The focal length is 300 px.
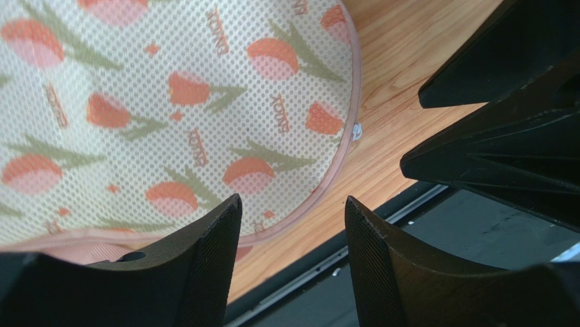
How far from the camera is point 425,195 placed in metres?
0.235

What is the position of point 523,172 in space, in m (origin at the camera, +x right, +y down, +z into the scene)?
(0.082, 0.002, 0.103)

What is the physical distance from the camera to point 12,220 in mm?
162

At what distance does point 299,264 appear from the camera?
0.233 m

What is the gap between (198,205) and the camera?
0.575 ft

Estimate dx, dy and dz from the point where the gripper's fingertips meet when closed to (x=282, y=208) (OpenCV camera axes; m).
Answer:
(-0.006, 0.007, 0.032)

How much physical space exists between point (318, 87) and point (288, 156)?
4.4 cm

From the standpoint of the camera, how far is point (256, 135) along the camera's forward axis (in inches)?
7.06

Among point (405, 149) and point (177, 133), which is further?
point (405, 149)

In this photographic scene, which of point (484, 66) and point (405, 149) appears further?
point (405, 149)

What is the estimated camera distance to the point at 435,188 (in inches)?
9.26

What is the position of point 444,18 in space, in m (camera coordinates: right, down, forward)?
(0.102, -0.100, 0.197)

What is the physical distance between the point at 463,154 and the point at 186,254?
104 millimetres

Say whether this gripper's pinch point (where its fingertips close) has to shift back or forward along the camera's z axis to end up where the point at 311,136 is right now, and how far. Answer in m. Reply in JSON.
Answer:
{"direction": "forward", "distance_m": 0.028}

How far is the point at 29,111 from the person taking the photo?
153 mm

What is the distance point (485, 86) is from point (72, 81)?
21.0cm

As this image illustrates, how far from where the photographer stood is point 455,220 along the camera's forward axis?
240 mm

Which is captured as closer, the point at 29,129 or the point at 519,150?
the point at 519,150

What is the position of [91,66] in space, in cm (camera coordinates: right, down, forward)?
(-10.6, -5.3, 15.2)

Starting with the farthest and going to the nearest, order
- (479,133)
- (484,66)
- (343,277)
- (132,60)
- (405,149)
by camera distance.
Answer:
(343,277) > (405,149) > (132,60) > (484,66) > (479,133)

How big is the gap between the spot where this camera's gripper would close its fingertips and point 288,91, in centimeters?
6.8

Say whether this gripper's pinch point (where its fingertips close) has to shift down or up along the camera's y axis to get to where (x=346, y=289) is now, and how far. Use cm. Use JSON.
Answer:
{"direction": "down", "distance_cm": 8.3}

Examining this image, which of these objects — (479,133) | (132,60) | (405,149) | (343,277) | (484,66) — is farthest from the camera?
(343,277)

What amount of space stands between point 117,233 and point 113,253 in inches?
1.14

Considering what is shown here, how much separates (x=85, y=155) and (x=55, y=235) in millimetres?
53

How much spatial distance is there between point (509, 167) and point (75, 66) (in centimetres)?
20.4

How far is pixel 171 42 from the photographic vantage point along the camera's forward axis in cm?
15.8
